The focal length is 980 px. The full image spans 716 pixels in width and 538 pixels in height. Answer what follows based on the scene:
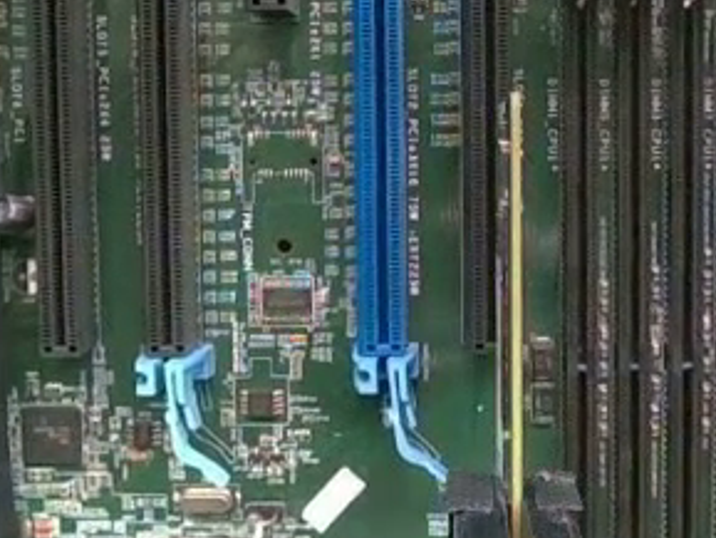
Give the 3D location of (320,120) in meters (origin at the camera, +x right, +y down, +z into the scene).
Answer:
(-0.007, -0.029, 0.192)

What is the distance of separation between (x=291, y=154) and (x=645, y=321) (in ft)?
0.252

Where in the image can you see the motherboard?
(273, 207)

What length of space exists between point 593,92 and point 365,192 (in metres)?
0.048

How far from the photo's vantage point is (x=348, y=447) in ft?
0.655

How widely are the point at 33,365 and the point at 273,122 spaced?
0.225 ft

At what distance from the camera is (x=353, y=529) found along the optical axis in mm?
202

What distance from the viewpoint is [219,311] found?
0.199 meters

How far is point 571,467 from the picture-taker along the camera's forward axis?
0.637ft

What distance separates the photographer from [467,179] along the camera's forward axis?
0.618 ft

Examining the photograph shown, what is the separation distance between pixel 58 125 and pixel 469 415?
98mm

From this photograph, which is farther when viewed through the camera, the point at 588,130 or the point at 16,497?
the point at 16,497

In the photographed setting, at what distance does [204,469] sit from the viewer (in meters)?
0.185

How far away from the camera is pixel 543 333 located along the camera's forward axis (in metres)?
0.193

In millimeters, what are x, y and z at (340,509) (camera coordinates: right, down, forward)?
(-3, 48, 201)

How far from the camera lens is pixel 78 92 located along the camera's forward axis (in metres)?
0.190

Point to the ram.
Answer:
(516,308)
